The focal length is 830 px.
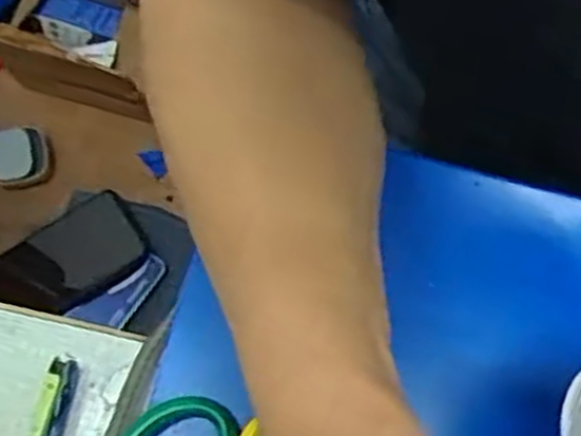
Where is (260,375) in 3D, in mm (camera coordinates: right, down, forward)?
(-8, 47, 246)

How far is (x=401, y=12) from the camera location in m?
0.334

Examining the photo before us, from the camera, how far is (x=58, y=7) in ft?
2.605

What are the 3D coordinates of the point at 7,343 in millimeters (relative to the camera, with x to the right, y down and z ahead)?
(-135, 61, 418)

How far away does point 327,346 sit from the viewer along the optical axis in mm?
233

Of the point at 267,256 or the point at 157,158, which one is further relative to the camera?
the point at 157,158

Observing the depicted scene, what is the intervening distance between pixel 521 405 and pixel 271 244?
0.176m

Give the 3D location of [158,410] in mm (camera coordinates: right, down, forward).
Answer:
(-56, 83, 362)

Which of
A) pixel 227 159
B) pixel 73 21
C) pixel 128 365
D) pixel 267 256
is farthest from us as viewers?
pixel 73 21

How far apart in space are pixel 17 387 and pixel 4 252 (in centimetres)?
44.5

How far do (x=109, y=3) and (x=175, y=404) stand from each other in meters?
0.566

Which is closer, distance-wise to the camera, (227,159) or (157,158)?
(227,159)

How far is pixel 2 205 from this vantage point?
2.691ft

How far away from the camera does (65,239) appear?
0.834 meters

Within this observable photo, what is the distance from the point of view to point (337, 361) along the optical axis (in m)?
0.230

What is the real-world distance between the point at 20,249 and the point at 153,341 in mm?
464

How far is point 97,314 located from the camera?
802mm

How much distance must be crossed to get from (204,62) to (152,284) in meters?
0.523

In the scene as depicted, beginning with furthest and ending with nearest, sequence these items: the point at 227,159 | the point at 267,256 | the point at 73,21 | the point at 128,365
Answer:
the point at 73,21 → the point at 128,365 → the point at 227,159 → the point at 267,256

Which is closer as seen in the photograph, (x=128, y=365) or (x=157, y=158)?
(x=128, y=365)

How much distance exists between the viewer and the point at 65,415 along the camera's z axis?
0.395m

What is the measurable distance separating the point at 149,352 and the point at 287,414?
18.1 cm

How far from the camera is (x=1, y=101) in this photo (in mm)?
814
